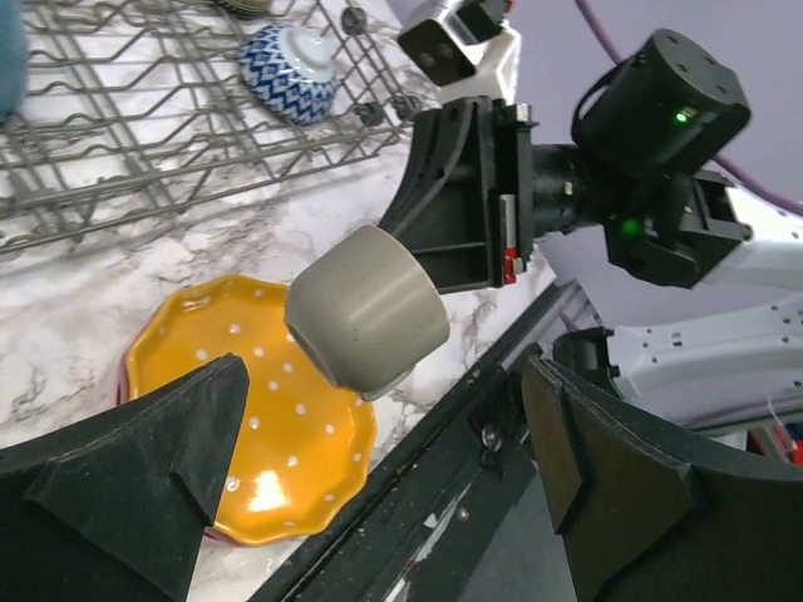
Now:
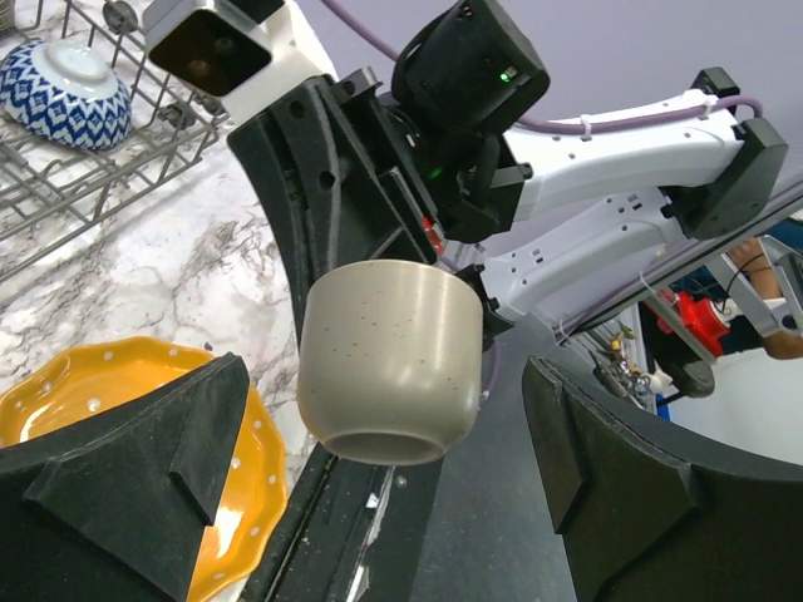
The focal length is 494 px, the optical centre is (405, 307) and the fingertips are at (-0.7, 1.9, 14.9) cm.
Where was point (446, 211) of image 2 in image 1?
[628, 252]
